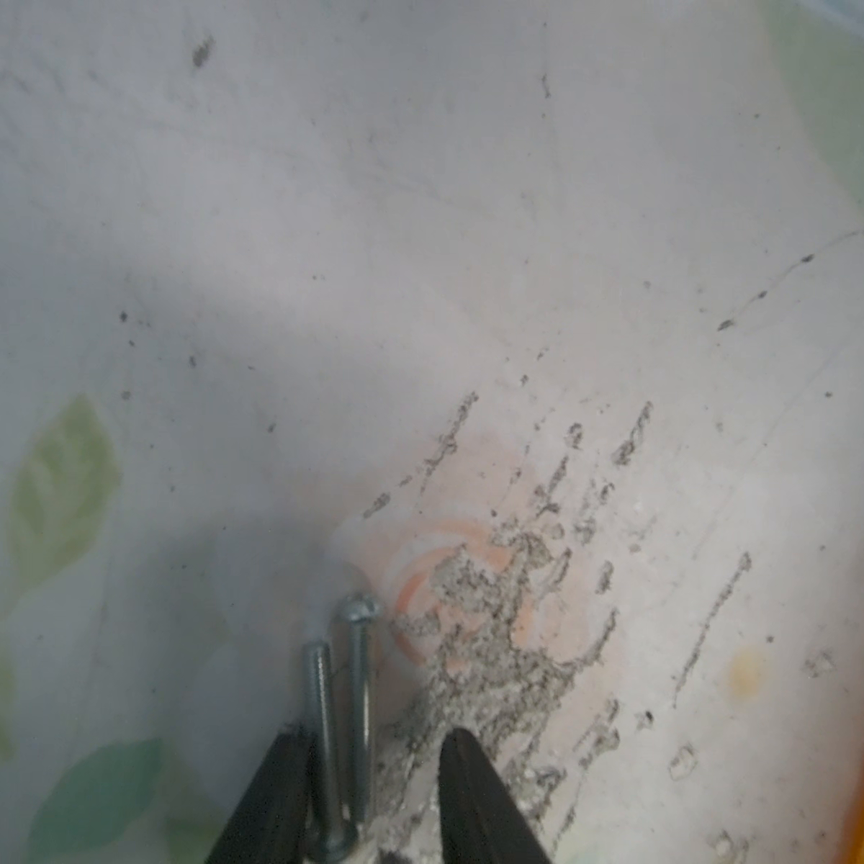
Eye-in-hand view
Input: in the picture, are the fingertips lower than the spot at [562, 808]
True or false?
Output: False.
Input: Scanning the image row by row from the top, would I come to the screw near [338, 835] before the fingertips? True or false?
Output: False.
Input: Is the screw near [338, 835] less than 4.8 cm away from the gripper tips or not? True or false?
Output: True.
